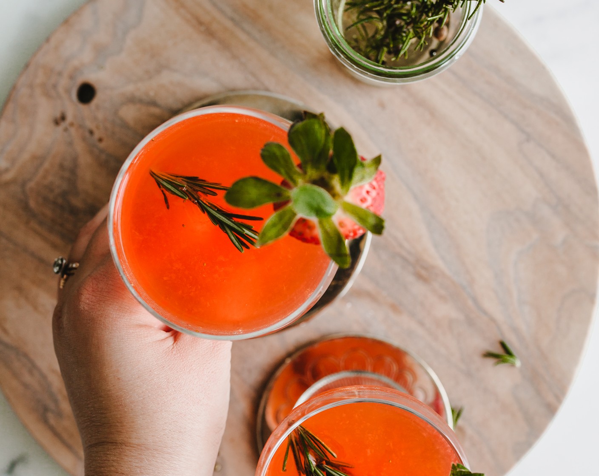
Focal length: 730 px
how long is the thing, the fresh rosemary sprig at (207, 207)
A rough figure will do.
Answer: 48mm
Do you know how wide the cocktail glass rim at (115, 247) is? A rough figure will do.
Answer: 92mm
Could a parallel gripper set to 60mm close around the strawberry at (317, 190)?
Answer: yep
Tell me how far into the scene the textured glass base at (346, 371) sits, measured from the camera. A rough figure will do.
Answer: 364mm
